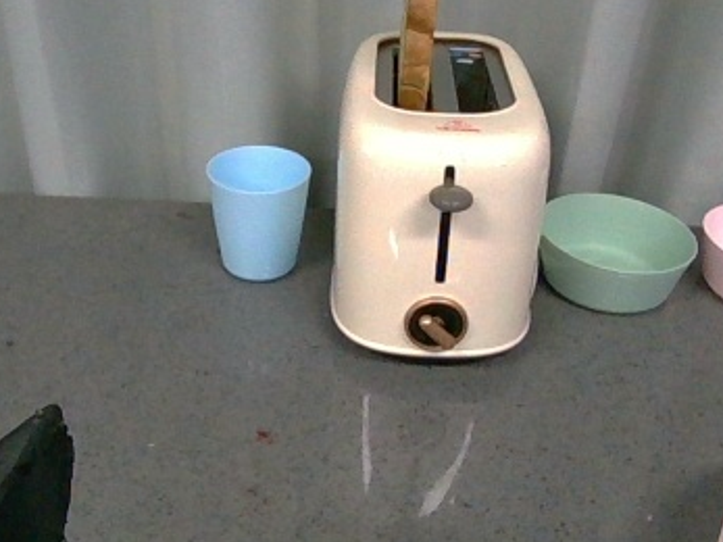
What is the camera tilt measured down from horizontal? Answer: 32°
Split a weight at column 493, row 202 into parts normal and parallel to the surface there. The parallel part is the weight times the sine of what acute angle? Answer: 88°
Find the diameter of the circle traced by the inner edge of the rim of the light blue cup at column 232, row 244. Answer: 0.074 m
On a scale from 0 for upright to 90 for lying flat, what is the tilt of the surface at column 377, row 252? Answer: 1°
